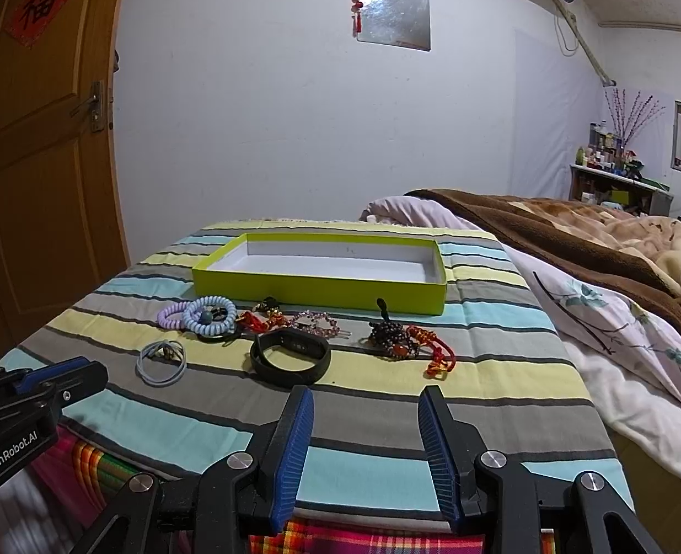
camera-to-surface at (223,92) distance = 4.1 ft
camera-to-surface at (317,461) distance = 0.6 ft
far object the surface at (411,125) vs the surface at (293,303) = the surface at (411,125)
